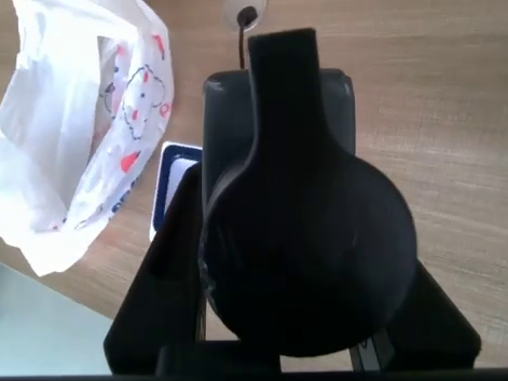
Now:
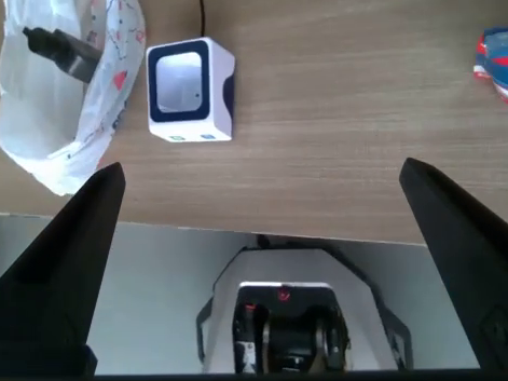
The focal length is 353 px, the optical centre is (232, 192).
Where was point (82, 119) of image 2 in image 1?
[73, 207]
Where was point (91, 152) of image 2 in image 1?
[82, 236]
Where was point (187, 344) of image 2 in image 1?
out of view
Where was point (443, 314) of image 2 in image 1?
out of view
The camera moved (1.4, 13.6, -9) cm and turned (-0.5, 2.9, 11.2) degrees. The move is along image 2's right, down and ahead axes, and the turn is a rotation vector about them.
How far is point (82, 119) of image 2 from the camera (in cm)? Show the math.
Same point in image 1: (73, 207)
Lens distortion: small
Without the rotation = (73, 207) rotated by (0.5, -2.9, -11.2) degrees = (57, 237)
Disparity in y = 237 - 119 = 118 px
Pixels from centre = 237 - 192 = 45 px
Depth = (focal length * move down - pixels from centre * move ahead) / disparity = (353 * 13.6 - 45 * (-9)) / 118 = (4800.8 - (-405)) / 118 = 5205.8 / 118 = 44.1 cm
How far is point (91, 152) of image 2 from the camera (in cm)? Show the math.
Same point in image 1: (82, 236)
Lens distortion: small
Without the rotation = (82, 236) rotated by (0.5, -2.9, -11.2) degrees = (72, 264)
Disparity in y = 264 - 152 = 112 px
Pixels from centre = 264 - 192 = 72 px
Depth = (focal length * move down - pixels from centre * move ahead) / disparity = (353 * 13.6 - 72 * (-9)) / 112 = (4800.8 - (-648)) / 112 = 5448.8 / 112 = 48.6 cm
